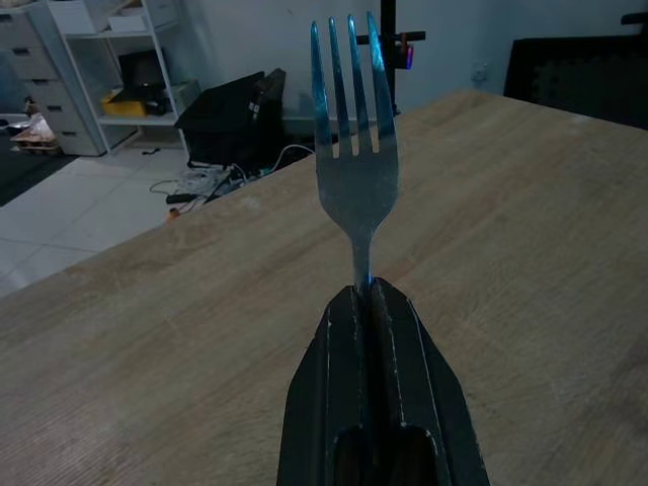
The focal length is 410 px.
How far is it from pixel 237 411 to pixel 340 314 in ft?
0.645

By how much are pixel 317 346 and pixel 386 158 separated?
60 mm

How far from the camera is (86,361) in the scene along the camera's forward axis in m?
0.290

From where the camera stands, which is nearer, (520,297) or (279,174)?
(520,297)

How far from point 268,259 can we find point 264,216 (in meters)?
0.066

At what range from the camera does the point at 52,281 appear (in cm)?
35.8

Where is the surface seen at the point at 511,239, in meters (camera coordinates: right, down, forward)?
(0.162, -0.002, 0.358)

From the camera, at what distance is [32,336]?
31.1cm

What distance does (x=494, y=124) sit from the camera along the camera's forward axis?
533 mm

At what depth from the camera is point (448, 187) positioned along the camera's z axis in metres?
0.430

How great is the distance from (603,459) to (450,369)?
0.212 metres

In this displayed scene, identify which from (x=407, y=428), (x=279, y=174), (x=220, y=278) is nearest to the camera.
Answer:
(x=407, y=428)

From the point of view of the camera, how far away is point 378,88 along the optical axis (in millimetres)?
124

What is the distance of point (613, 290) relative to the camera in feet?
1.002

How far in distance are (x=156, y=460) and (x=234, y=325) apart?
0.100m

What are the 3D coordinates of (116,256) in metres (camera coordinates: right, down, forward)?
(-0.194, 0.014, 0.379)

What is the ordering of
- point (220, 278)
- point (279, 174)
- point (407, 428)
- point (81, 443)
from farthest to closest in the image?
point (279, 174), point (220, 278), point (81, 443), point (407, 428)

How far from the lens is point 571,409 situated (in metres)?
0.240

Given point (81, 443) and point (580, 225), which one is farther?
point (580, 225)

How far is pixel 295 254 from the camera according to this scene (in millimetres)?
363

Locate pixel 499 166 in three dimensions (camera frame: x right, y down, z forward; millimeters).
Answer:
(191, -83, 453)

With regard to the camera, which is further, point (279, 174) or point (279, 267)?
point (279, 174)

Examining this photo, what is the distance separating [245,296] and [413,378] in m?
0.271
